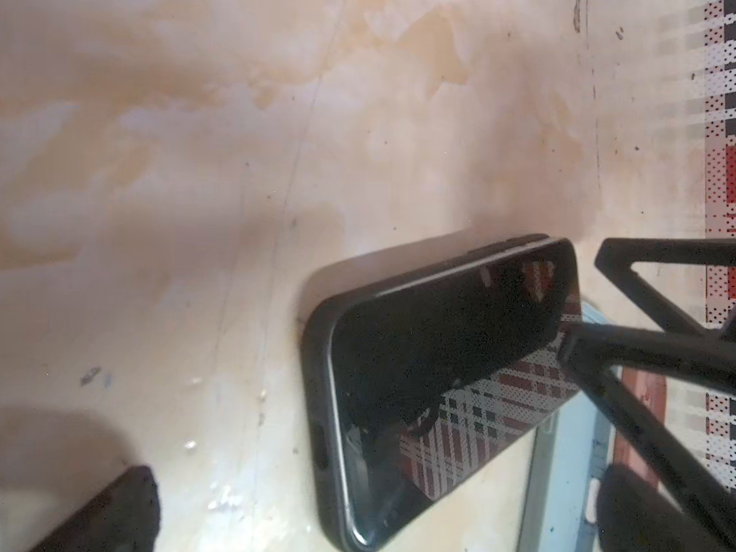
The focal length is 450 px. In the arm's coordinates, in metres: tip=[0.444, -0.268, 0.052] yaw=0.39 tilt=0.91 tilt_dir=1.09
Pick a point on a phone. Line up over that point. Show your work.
Phone: pixel (428, 350)
Spot straight below the gripper: (272, 447)
Gap right in the picture ≈ 0.052 m
Gap up in the picture ≈ 0.019 m
Picture right, in the arm's axes = (cos(yaw), sin(yaw)) = (cos(0.39), sin(0.39)) = (0.925, 0.380)
Picture up, in the arm's axes = (-sin(yaw), cos(yaw)) = (-0.380, 0.925)
Move = gap right × picture right + gap up × picture up = 0.052 × (0.925, 0.380) + 0.019 × (-0.380, 0.925) = (0.041, 0.037) m
Goal = tip + move = (0.444, -0.268) + (0.041, 0.037) = (0.485, -0.231) m
Distance to move = √(0.041² + 0.037²) = 0.055 m
Lined up before moving (within 0.02 m)? 0.055 ≥ 0.02, so no
